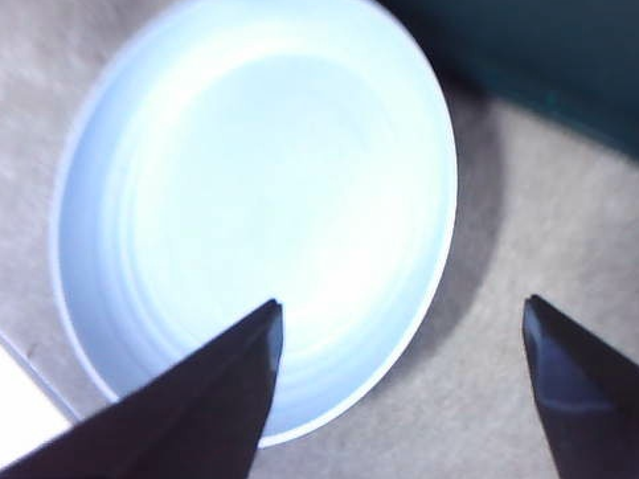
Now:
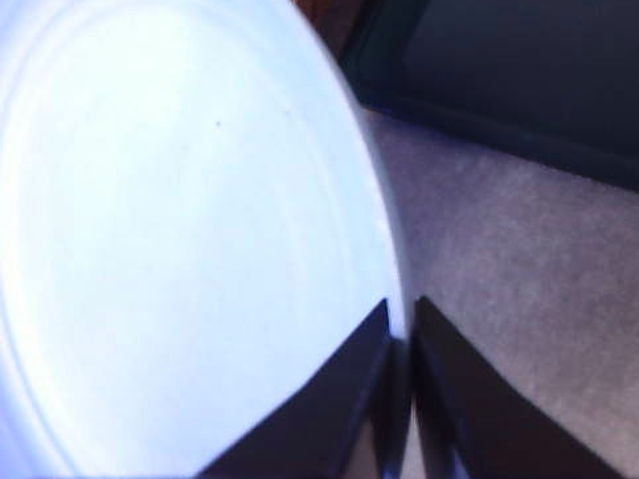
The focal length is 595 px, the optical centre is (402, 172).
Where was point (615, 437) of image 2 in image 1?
hidden
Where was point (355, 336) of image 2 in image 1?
on the gripper
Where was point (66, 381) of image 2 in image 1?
out of view
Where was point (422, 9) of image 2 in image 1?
out of view
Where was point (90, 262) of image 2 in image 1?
out of view
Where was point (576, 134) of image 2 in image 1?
[614, 97]
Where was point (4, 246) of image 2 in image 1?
out of view
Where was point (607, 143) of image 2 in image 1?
out of view
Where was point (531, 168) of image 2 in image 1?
[550, 132]
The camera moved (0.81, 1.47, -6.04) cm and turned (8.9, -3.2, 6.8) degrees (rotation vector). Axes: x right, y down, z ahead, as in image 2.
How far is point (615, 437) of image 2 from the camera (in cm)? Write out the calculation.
Same point in image 1: hidden, so can't triangulate
Estimated depth: about 24.0 cm
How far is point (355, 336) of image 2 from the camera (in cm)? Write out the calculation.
Same point in image 1: it moves with the camera, so can't triangulate
Estimated depth: about 10.1 cm
